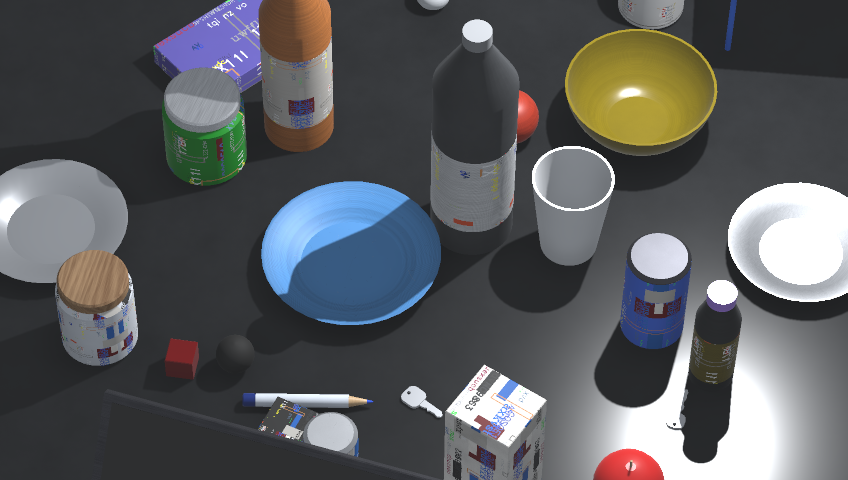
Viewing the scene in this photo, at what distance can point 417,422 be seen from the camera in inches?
122.15

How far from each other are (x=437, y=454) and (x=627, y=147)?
41.4 cm

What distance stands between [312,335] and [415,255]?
145 mm

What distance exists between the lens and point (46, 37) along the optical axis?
3411 millimetres

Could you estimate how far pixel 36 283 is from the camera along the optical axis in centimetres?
320.5

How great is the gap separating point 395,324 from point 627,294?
0.249m

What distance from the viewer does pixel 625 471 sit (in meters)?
2.991

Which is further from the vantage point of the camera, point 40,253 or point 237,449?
point 40,253

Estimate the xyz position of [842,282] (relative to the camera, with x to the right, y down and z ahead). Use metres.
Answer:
(0.440, 0.045, 3.197)

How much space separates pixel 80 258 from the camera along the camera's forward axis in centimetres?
309.4

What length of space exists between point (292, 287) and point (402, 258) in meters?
0.124

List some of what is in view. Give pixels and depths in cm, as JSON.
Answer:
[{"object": "bottle", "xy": [474, 144], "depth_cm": 308.3}, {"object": "plate", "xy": [793, 241], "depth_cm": 324.1}]

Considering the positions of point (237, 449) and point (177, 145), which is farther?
point (177, 145)

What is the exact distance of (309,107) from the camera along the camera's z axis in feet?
10.689

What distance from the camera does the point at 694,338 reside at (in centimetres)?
308.3

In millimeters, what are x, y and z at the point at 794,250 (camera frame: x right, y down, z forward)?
(394, 11, 3233)

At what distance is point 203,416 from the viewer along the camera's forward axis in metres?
2.883
